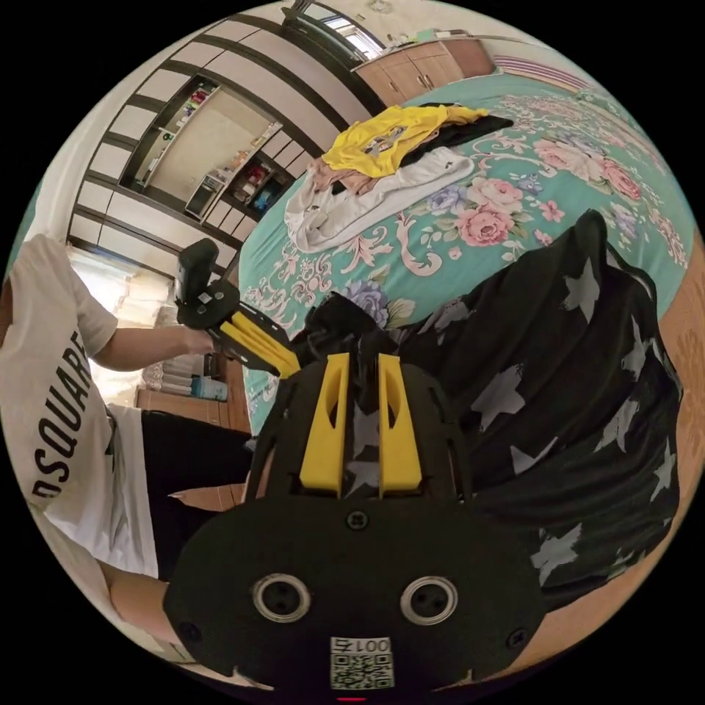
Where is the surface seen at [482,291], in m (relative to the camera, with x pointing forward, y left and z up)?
(0.187, -0.135, 0.070)

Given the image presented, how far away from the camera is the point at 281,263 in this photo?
478 millimetres

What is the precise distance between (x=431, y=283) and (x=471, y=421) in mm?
166

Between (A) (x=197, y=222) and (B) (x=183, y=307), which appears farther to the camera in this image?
(A) (x=197, y=222)

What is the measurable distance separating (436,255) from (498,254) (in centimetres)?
8.0

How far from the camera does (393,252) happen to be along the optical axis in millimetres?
279

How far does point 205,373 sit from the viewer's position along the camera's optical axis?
5.864 ft

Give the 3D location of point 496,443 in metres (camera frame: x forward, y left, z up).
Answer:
(0.152, -0.129, -0.077)

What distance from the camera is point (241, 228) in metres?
2.17

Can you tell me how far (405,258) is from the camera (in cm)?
26.6

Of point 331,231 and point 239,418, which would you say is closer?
point 331,231

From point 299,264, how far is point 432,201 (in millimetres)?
299

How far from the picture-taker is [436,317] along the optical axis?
207 millimetres

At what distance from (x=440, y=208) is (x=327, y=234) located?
230 millimetres

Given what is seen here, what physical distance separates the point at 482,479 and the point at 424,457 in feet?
0.48

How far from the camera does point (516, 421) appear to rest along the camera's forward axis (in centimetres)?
14.5

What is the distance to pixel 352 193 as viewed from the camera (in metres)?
0.37

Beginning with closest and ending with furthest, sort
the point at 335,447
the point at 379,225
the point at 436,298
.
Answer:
the point at 335,447 < the point at 436,298 < the point at 379,225

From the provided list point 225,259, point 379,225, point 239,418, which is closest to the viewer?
point 379,225

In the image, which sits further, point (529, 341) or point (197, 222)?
point (197, 222)

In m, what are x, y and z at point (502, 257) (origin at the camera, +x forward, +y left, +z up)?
(0.190, -0.176, 0.120)

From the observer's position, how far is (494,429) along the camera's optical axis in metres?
0.16

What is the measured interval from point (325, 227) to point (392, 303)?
27.3cm
